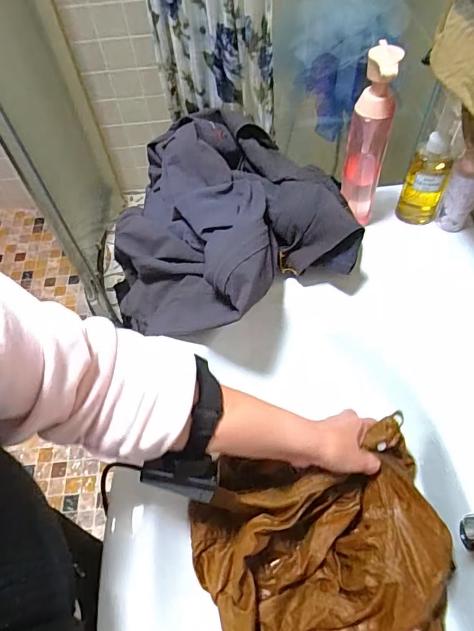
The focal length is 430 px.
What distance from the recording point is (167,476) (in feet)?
1.25

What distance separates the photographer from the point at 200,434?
1.217 feet

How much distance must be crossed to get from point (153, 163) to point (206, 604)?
599mm

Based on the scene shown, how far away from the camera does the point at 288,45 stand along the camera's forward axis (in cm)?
64.1

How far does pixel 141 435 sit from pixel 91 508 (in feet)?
3.77

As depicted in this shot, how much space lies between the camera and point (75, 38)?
1604mm

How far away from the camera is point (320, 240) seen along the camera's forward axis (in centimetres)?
56.2

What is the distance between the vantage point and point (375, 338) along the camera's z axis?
0.61m

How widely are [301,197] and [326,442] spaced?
1.040 feet

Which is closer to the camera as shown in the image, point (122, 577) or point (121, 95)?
point (122, 577)

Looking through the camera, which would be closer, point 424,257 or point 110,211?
point 424,257

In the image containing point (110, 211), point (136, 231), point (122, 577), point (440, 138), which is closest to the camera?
point (122, 577)

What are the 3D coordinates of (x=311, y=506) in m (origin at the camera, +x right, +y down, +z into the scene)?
(0.081, 0.208, 0.473)

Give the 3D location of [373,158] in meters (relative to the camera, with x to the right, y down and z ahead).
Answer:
(0.188, -0.216, 0.599)

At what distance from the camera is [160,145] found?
0.65 meters

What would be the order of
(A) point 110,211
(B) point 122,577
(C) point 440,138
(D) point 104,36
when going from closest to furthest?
1. (B) point 122,577
2. (C) point 440,138
3. (D) point 104,36
4. (A) point 110,211

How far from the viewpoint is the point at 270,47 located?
59.4 centimetres

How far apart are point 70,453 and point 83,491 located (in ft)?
0.46

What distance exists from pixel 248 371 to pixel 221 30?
0.45m

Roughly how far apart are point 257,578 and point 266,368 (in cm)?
25.8

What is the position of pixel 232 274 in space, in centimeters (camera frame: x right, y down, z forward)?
(-0.5, -4.7, 50.1)

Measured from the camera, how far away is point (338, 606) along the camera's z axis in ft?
1.42

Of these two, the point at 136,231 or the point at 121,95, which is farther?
the point at 121,95
